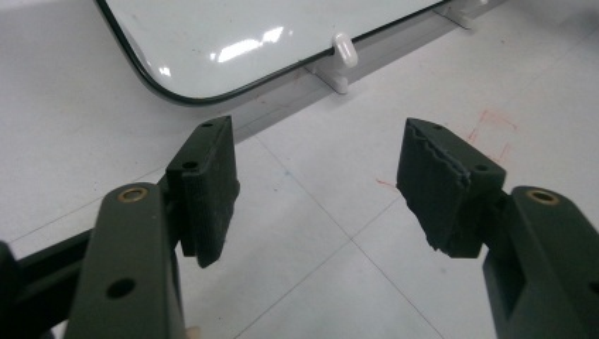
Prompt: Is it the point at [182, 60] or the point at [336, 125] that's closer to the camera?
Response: point at [182, 60]

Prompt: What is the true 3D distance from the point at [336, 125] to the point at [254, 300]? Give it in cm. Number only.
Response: 11.7

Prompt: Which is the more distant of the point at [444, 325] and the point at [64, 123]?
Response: point at [64, 123]

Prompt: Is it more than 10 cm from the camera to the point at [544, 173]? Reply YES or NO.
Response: YES

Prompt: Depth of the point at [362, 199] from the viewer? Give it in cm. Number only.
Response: 17.1

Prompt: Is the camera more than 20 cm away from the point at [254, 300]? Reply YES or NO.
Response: NO

